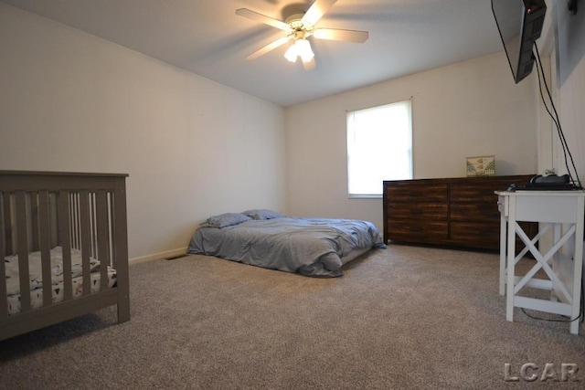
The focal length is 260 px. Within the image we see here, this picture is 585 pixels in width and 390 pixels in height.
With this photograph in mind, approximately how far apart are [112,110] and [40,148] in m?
0.76

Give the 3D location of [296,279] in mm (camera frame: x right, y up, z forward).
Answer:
(37, -757, 2311)

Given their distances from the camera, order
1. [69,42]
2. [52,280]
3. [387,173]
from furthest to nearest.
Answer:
1. [387,173]
2. [69,42]
3. [52,280]

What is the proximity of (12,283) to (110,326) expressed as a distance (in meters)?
0.52

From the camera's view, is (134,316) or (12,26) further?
(12,26)

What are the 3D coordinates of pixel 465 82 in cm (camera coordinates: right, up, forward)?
(229, 149, 339)

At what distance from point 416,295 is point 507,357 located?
2.36 ft

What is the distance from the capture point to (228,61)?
3268 millimetres

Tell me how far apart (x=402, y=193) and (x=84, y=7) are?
154 inches

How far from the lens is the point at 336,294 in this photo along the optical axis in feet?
6.37

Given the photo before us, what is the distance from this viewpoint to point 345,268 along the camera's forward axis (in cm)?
262

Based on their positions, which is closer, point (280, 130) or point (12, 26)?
point (12, 26)

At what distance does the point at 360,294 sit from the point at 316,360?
85 centimetres

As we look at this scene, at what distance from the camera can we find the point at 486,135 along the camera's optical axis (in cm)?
329

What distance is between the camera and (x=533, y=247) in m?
1.45

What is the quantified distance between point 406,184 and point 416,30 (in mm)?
1795

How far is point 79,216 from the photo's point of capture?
161cm

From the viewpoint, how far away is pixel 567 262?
159cm

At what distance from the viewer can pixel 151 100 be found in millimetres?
3115

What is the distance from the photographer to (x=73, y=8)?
2.27 meters

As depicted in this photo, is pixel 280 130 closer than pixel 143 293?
No

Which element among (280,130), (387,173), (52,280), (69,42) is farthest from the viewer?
(280,130)

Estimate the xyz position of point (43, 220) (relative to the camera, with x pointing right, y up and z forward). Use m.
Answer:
(-1.28, -0.13, 1.32)
